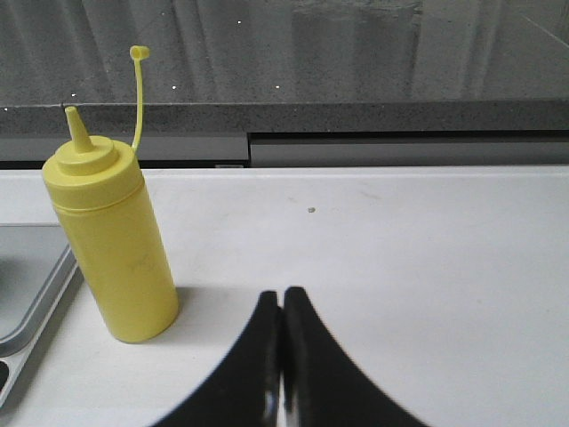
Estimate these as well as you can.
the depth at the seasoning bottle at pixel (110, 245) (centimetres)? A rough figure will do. 31 centimetres
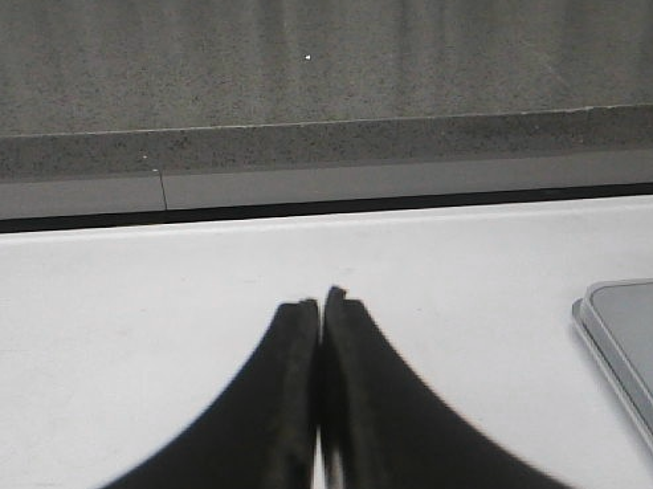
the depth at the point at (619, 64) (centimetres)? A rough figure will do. 64 centimetres
